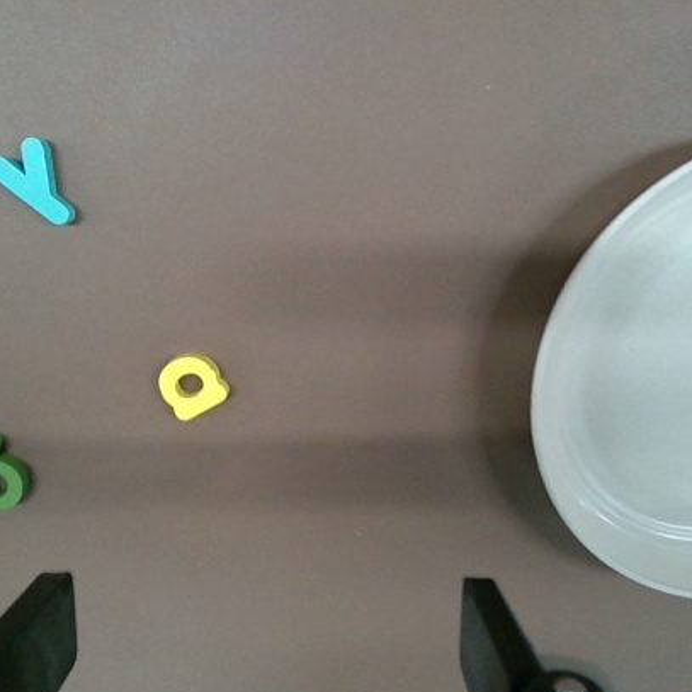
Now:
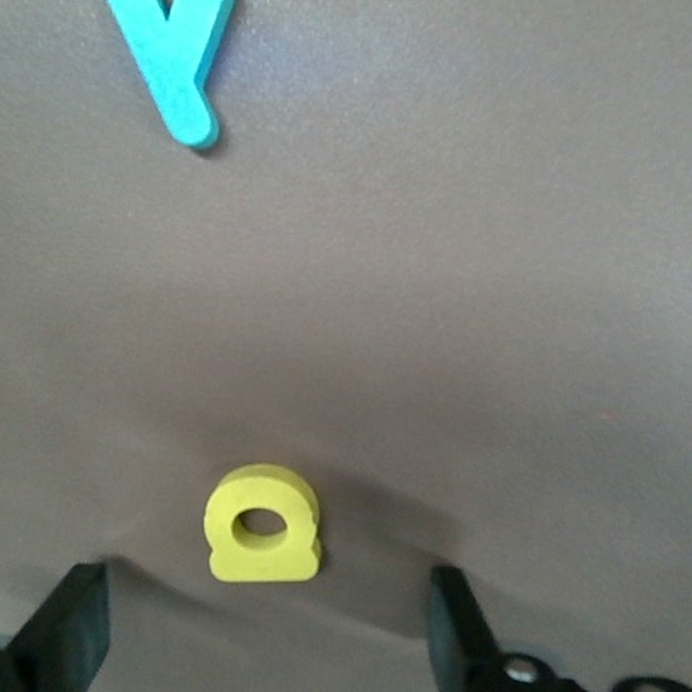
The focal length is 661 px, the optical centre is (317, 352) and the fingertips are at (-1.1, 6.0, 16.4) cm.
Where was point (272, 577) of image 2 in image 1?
[206, 408]
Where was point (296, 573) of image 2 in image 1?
[216, 400]
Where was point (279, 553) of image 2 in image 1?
[204, 393]
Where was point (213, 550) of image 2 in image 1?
[173, 406]
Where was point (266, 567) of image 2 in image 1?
[202, 403]
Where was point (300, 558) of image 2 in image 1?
[215, 392]
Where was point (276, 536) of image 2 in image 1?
[199, 385]
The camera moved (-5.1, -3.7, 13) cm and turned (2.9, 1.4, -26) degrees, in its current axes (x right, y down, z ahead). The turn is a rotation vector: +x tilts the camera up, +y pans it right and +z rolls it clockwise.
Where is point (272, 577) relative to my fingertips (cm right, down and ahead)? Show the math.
Same point in image 1: (206, 408)
Lens distortion: small
Without the rotation = (206, 408) rotated by (-2.9, -1.4, 26) degrees = (168, 383)
Parallax in y = 383 − 577 = -194 px
Pixels from centre = 383 − 352 = 31 px
Depth = (focal length × move down − pixels from centre × move ahead) / parallax = (661 × (-3.7) − 31 × 13) / (-194) = (-2445.7 − 403) / (-194) = -2848.7 / (-194) = 14.7 cm
Right of the camera = (x − centre x) × depth / focal length = (272 − 317) × 14.7 / 661 = -1.0 cm
Down from the camera = (y − centre y) × depth / focal length = (577 − 352) × 14.7 / 661 = 5.0 cm
Offset = (right, down, depth) − fingertips = (-1.0, 5.0, 14.7) − (-1.1, 6.0, 16.4) = (0.1, -1.0, -1.7) cm
If I closed now, would that point be between the fingertips? maybe
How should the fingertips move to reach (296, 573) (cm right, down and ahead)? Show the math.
Same point in image 1: (216, 400)
Lens distortion: small
Without the rotation = (216, 400) rotated by (-2.9, -1.4, 26) degrees = (181, 380)
Parallax in y = 380 − 573 = -193 px
Pixels from centre = 380 − 352 = 28 px
Depth = (focal length × move down − pixels from centre × move ahead) / parallax = (661 × (-3.7) − 28 × 13) / (-193) = (-2445.7 − 364) / (-193) = -2809.7 / (-193) = 14.6 cm
Right of the camera = (x − centre x) × depth / focal length = (296 − 317) × 14.6 / 661 = -0.5 cm
Down from the camera = (y − centre y) × depth / focal length = (573 − 352) × 14.6 / 661 = 4.9 cm
Offset = (right, down, depth) − fingertips = (-0.5, 4.9, 14.6) − (-1.1, 6.0, 16.4) = (0.6, -1.1, -1.8) cm
If I closed now, would that point be between the fingertips? maybe
